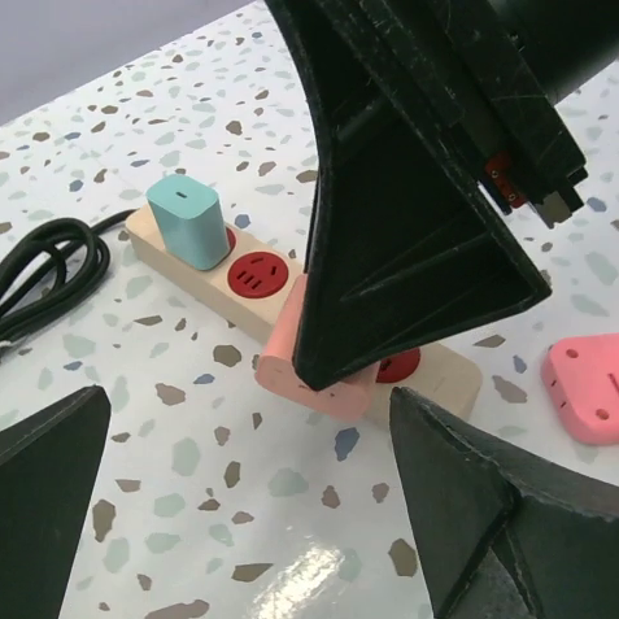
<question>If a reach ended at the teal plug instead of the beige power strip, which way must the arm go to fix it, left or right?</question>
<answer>right</answer>
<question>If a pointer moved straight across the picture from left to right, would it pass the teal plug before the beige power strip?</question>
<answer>yes</answer>
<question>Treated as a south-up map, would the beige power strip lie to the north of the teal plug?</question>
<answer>yes</answer>
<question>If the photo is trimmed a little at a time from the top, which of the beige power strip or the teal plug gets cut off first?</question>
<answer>the teal plug</answer>
